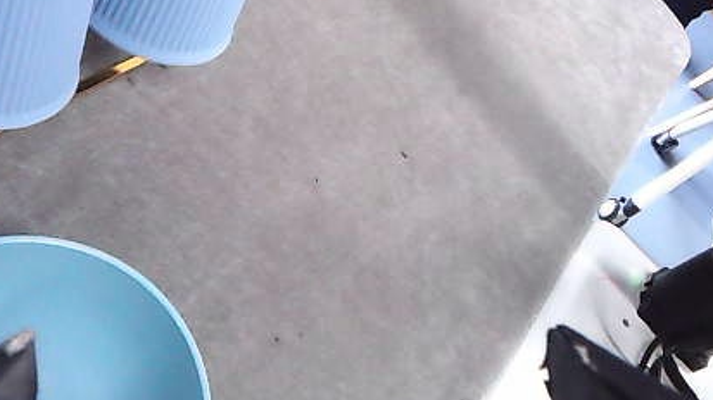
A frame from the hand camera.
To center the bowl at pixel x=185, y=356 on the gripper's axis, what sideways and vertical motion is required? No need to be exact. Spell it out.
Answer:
four centimetres to the left / ten centimetres down
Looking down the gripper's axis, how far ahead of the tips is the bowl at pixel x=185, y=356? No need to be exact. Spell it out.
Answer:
fourteen centimetres
